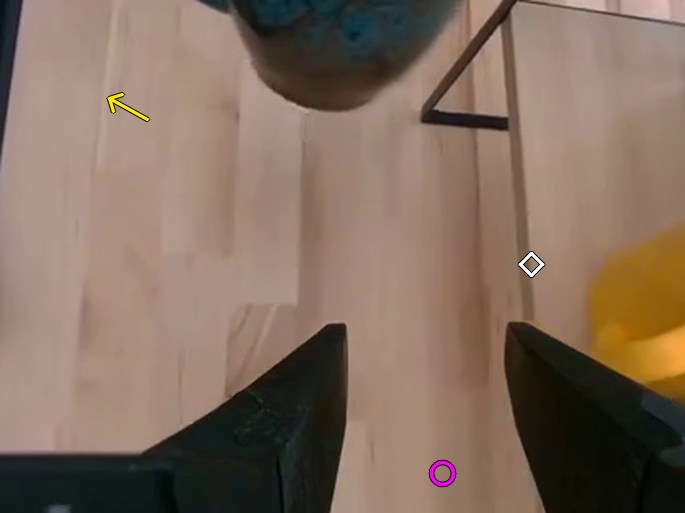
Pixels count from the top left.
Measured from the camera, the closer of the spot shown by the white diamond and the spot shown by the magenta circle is the spot shown by the white diamond.
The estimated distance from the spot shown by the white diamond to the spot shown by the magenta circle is 18.9 cm.
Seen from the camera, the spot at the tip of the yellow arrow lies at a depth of 37.8 cm.
